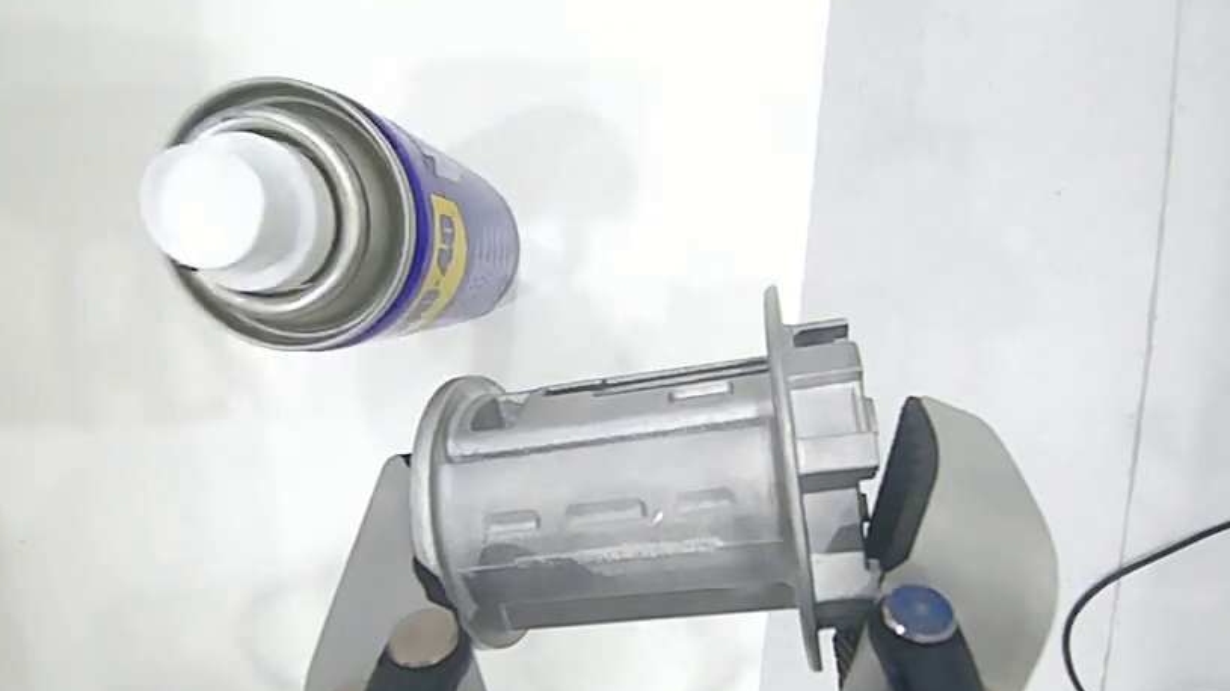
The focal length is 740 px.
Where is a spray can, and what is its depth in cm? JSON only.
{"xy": [349, 219], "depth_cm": 11.7}
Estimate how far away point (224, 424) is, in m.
0.227
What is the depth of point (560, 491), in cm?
10.8
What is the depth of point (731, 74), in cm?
20.1
